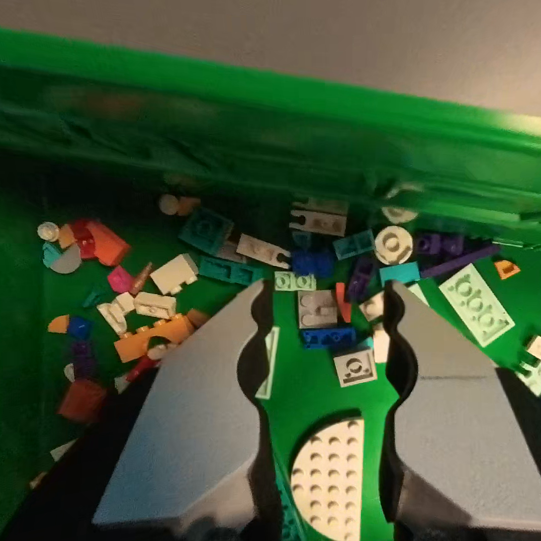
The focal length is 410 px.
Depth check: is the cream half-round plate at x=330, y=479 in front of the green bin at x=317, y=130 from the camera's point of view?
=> No
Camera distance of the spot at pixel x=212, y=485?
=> Approximately 6.6 cm
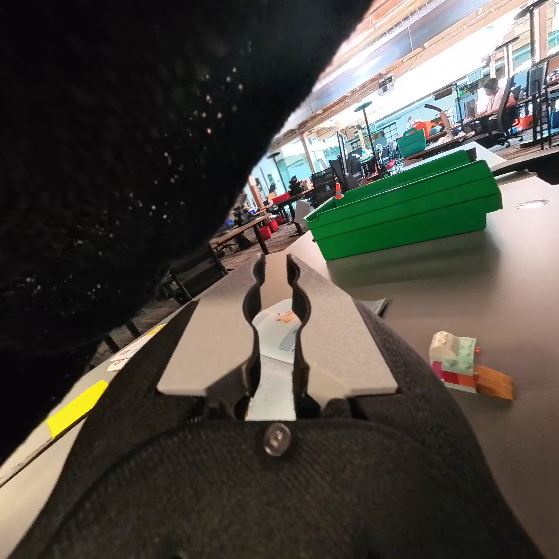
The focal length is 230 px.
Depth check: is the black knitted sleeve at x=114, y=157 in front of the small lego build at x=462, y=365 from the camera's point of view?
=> Yes
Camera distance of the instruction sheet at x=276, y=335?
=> Approximately 29.0 cm
